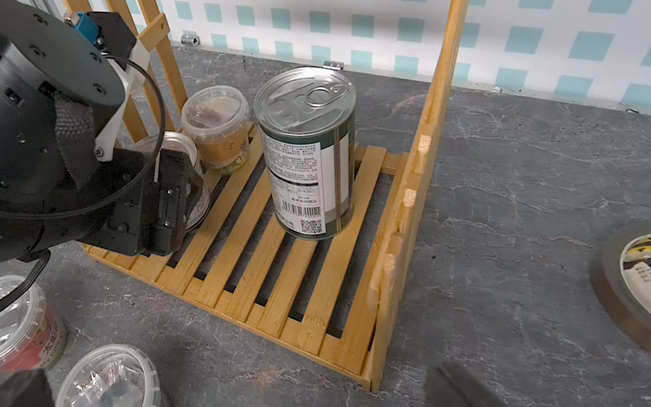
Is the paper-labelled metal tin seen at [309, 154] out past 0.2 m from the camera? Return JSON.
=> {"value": true}
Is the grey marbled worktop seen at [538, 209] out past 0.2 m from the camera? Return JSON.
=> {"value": true}
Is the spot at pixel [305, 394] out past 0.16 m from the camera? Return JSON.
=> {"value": true}
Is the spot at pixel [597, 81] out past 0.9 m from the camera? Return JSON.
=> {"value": false}
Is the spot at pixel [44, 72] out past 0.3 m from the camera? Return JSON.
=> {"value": false}
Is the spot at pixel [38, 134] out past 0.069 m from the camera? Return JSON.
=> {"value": true}
